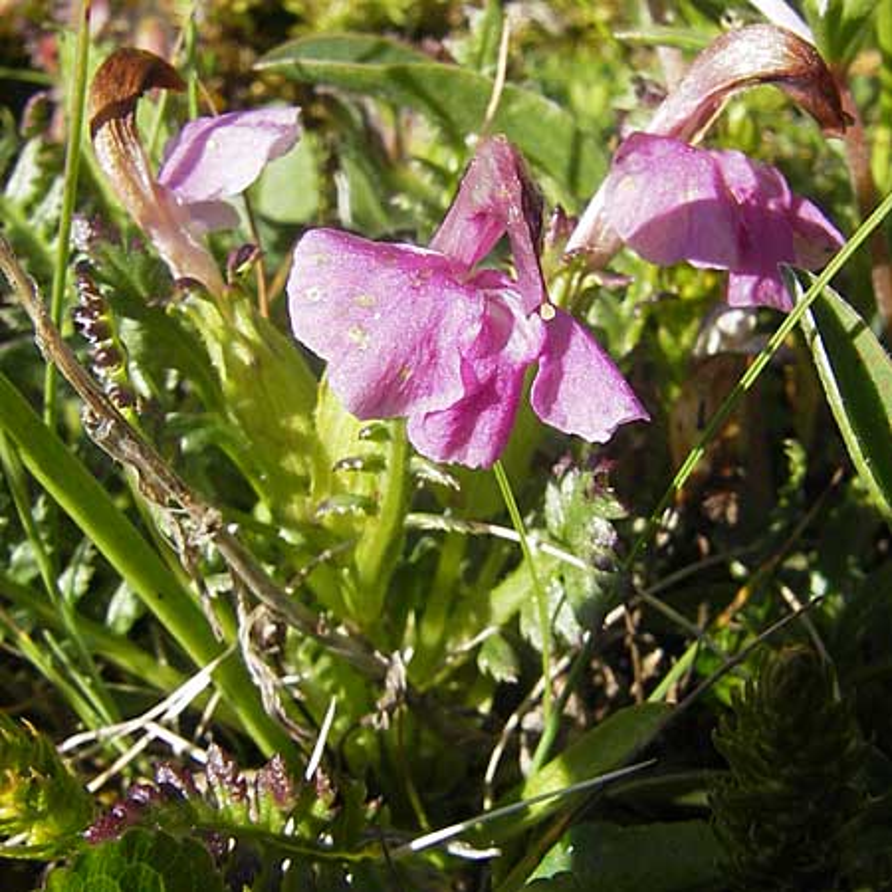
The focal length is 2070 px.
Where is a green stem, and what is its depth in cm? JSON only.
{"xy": [536, 585], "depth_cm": 11.0}
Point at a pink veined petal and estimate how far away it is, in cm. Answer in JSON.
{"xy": [383, 322], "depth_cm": 9.7}
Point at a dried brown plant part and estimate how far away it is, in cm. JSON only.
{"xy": [712, 98], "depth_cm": 11.1}
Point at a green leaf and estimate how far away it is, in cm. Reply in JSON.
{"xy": [446, 102], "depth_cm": 13.9}
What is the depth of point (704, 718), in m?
0.128
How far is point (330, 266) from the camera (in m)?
0.098
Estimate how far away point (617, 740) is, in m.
0.110
